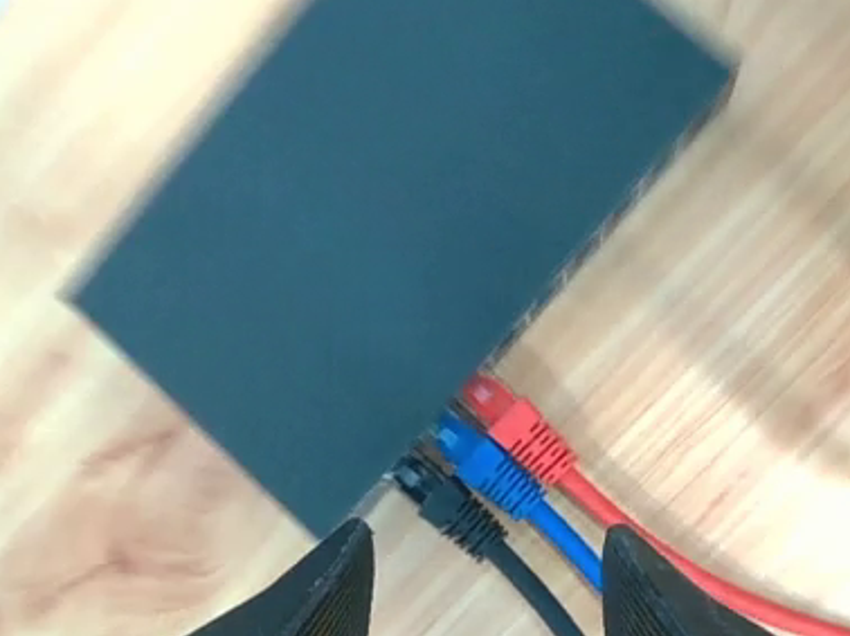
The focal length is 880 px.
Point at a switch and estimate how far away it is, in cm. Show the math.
Position in the image: (396, 205)
Edge pixels: (258, 62), (534, 310)
Apparent size = √((534 − 258)² + (310 − 62)²) = 371 px
Real size ≈ 9.8 cm
Depth = focal length × real size ÷ apparent size = 880 × 9.8 ÷ 371 = 23.2 cm
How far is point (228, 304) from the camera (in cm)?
23.0
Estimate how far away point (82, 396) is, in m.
0.266
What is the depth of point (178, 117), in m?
0.259
